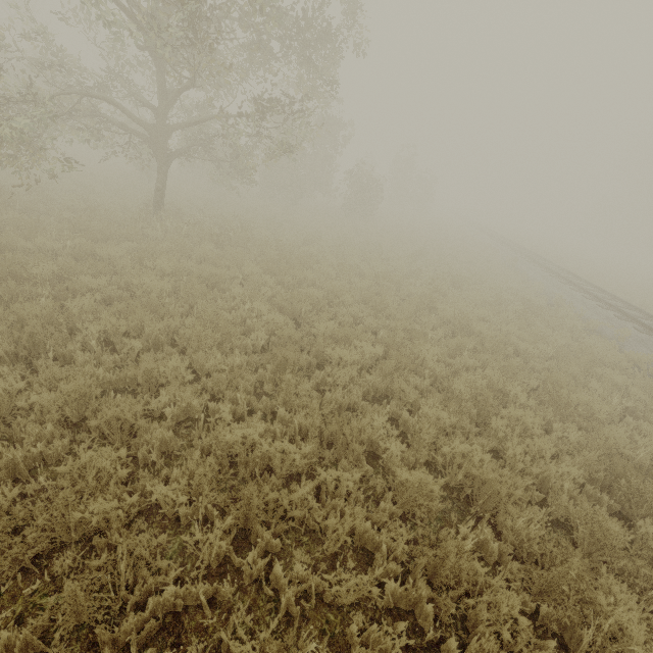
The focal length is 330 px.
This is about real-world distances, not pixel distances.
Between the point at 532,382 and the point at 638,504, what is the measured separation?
2797mm

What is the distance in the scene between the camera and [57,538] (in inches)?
123

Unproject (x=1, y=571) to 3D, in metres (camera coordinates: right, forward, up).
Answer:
(-2.66, 2.67, -2.01)

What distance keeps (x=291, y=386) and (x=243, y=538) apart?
2.35m

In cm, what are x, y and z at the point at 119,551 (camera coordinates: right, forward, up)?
(-165, 261, -180)

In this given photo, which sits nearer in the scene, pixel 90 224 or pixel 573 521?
pixel 573 521

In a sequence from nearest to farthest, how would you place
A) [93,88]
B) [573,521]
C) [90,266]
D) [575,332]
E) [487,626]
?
[487,626]
[573,521]
[90,266]
[575,332]
[93,88]

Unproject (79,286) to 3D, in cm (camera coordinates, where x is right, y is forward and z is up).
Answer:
(-506, 667, 82)

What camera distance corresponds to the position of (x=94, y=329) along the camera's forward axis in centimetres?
555

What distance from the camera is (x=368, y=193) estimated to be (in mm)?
23859

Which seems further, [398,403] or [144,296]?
[144,296]

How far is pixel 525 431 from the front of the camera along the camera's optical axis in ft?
19.7

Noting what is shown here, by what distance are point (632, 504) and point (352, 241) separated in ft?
44.6

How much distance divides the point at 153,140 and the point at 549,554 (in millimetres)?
15461

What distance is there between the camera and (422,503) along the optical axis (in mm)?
4066

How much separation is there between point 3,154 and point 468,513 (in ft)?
46.7

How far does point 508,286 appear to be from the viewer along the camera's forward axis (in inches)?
592

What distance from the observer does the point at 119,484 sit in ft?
11.1

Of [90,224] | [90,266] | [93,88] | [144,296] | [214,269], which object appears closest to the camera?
[144,296]

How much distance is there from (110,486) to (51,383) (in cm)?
222

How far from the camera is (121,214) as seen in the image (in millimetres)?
12438

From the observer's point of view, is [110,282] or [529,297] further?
[529,297]

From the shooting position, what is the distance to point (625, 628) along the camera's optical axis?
3057 mm
